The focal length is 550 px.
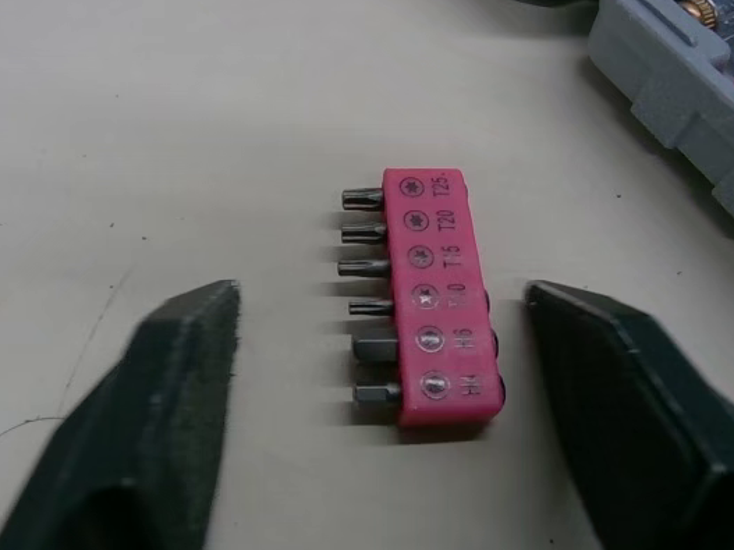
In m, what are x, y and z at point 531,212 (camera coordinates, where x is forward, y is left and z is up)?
(0.110, -0.033, 0.013)

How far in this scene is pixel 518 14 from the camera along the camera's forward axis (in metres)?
0.137

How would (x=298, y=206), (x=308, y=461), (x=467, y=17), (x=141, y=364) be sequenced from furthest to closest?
1. (x=467, y=17)
2. (x=298, y=206)
3. (x=308, y=461)
4. (x=141, y=364)

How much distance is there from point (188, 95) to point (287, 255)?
4.7 cm

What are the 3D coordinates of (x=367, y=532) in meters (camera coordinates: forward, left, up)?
(0.083, 0.000, -0.040)

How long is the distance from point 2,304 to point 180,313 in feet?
0.142

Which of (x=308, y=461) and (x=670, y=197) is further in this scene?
(x=670, y=197)

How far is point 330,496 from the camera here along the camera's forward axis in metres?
0.085

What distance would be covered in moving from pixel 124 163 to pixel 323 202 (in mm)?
43

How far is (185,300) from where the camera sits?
0.292 feet

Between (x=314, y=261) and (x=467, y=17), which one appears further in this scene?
(x=467, y=17)

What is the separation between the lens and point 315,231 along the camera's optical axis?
0.346ft

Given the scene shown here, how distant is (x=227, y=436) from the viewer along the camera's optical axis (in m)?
0.088

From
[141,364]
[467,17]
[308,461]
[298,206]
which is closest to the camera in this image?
[141,364]

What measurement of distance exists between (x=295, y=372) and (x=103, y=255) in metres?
0.044

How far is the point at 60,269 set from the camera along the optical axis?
0.328 ft

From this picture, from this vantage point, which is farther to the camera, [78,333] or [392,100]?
[392,100]

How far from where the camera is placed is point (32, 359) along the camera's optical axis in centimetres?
9.2

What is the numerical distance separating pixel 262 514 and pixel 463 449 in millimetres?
33

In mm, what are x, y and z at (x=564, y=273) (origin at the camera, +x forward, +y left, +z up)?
(104, -38, 0)

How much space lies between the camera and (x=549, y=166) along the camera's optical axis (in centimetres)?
11.6

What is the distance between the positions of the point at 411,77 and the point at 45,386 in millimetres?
98

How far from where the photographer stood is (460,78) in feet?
0.413
